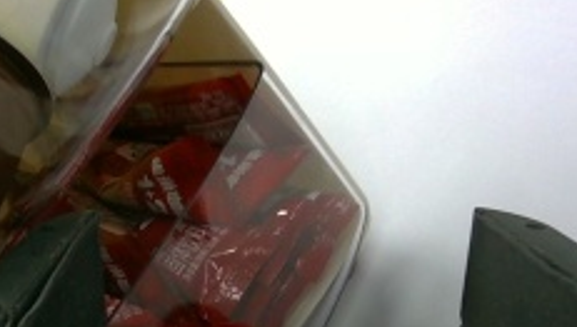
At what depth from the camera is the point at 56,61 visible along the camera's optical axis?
3.82 inches

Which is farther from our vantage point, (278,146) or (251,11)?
(251,11)

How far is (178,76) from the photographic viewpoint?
14.4 centimetres

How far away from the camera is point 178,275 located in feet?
0.40

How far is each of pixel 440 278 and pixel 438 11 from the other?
0.13 metres

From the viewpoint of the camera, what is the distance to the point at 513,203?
16.7 centimetres

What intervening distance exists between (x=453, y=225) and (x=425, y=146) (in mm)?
38

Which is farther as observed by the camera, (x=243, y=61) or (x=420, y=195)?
(x=420, y=195)

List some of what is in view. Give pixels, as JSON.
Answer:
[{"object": "clear tray", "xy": [298, 168]}]

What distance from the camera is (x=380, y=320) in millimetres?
164

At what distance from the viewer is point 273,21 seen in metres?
0.33

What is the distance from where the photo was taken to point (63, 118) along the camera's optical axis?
10.2 centimetres

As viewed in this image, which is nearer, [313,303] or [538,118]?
[313,303]

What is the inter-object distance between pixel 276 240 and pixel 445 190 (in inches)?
2.80

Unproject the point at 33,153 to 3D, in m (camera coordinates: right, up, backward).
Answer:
(-0.047, 0.002, -0.096)

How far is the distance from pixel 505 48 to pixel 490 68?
0.41 inches

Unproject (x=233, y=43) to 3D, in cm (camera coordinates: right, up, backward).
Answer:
(-1.3, 2.8, -12.8)

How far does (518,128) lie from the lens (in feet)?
0.60
